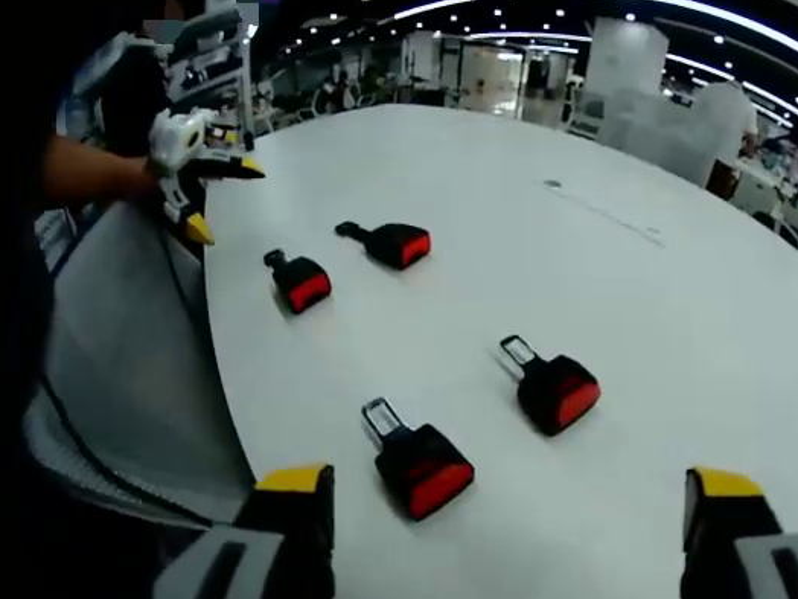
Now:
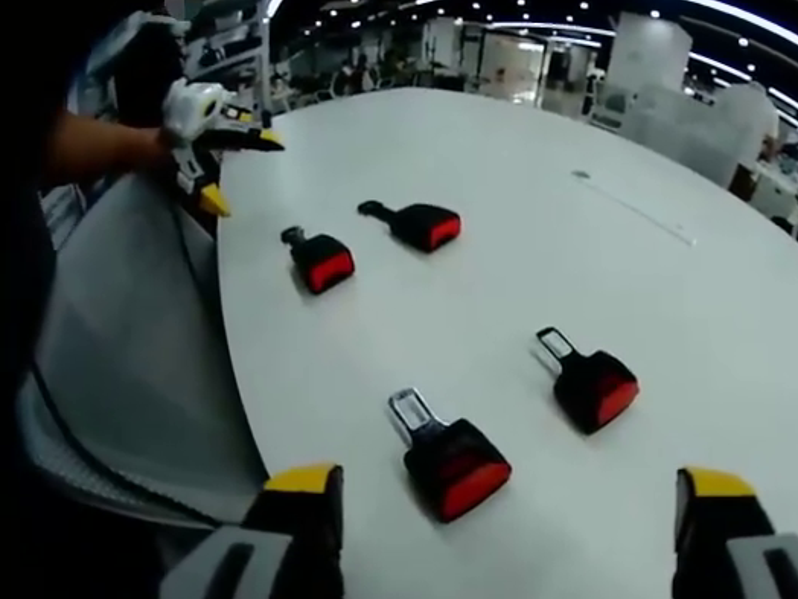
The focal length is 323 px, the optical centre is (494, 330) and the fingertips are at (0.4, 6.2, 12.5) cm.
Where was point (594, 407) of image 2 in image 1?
[555, 410]
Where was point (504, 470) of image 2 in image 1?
[468, 471]
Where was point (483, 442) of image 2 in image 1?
[447, 446]
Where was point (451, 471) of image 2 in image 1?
[418, 473]
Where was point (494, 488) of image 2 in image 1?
[459, 488]
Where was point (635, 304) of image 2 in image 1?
[602, 308]
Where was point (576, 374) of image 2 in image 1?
[537, 378]
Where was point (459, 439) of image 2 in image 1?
[424, 443]
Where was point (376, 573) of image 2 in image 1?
[359, 574]
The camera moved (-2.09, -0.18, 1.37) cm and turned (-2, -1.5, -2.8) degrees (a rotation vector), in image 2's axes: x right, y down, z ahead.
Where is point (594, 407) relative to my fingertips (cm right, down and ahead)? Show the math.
Match in image 1: (555, 410)
Lens distortion: too large to triangulate
Depth ~ 19.7 cm
Right of the camera ~ 6.5 cm
Down from the camera ~ 5.0 cm
From the fingertips = (right, down, depth) - fingertips = (6.5, 5.0, 19.7) - (0.4, 6.2, 12.5) = (6.1, -1.2, 7.2) cm
Is that point where the fingertips would close? no
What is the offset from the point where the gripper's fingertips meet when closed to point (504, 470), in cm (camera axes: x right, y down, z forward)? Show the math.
Match in image 1: (468, 471)
Lens distortion: too large to triangulate
Depth ~ 16.8 cm
Right of the camera ~ 0.6 cm
Down from the camera ~ 7.8 cm
From the fingertips = (right, down, depth) - fingertips = (0.6, 7.8, 16.8) - (0.4, 6.2, 12.5) = (0.2, 1.6, 4.3) cm
Is that point where the fingertips would close? no
